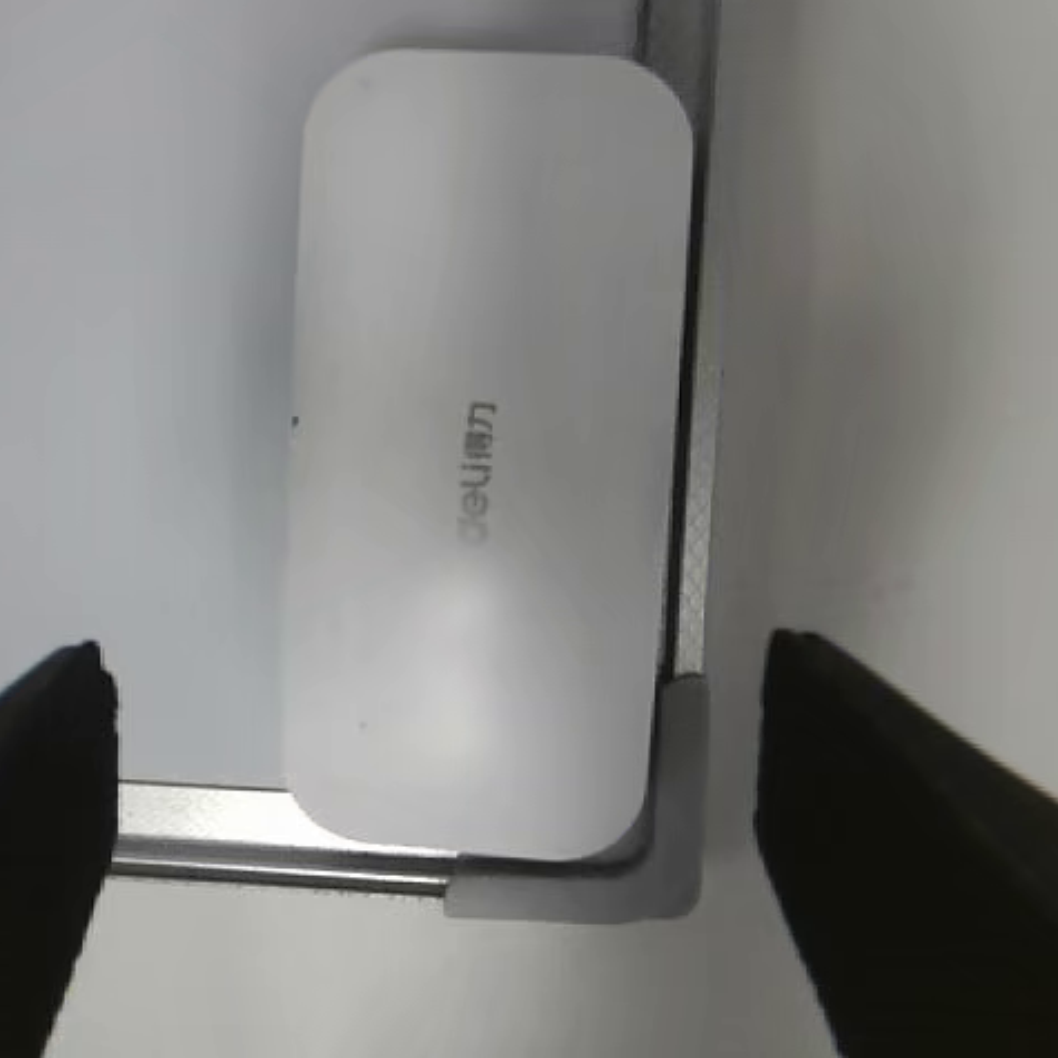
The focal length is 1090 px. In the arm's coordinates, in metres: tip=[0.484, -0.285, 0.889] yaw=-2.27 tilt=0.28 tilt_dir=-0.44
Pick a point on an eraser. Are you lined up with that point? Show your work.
Eraser: pixel (484, 435)
Going straight down, the gripper lands at: (451, 593)
Error right in the picture ≈ 0.005 m
Error up in the picture ≈ 0.025 m
Picture right, in the arm's axes = (cos(yaw), sin(yaw)) = (cos(-2.27), sin(-2.27)) = (-0.644, -0.765)
Picture up, in the arm's axes = (-sin(yaw), cos(yaw)) = (0.765, -0.644)
Move = error right × picture right + error up × picture up = 0.005 × (-0.644, -0.765) + 0.025 × (0.765, -0.644) = (0.016, -0.020) m
Goal = tip + move = (0.484, -0.285) + (0.016, -0.020) = (0.500, -0.305) m
Distance to move = √(0.016² + (-0.020)²) = 0.026 m
Lined up (within 0.02 m)? 0.026 ≥ 0.02, so no
